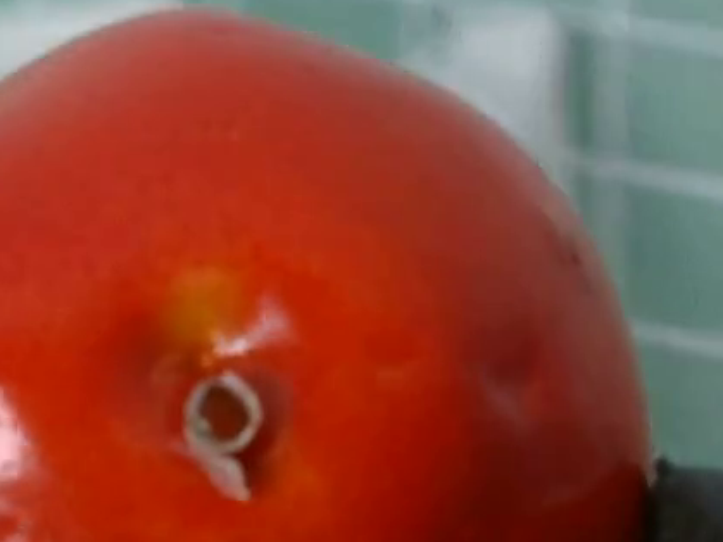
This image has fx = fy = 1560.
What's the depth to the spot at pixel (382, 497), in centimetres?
9.2 cm
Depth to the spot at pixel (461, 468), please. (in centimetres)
9.5 cm
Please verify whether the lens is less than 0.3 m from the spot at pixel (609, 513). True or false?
true
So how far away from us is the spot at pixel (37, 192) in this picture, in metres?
0.100 m
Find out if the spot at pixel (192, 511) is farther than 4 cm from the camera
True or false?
true
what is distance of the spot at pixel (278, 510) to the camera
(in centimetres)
9.1 cm
